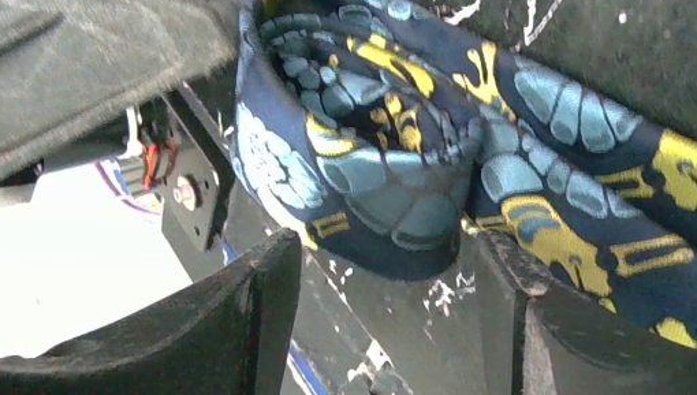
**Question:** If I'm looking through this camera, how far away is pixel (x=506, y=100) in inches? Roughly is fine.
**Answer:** Approx. 6 inches.

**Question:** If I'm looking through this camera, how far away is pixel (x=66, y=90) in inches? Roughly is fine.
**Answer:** Approx. 5 inches.

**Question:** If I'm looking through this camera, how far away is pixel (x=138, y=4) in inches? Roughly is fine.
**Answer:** Approx. 5 inches.

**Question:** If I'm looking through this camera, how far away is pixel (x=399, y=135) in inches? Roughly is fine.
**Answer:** Approx. 6 inches.

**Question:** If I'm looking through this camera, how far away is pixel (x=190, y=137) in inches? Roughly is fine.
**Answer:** Approx. 13 inches.

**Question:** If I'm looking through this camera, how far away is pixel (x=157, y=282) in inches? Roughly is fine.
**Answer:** Approx. 18 inches.

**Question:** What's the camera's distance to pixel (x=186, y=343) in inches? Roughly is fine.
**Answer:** Approx. 3 inches.

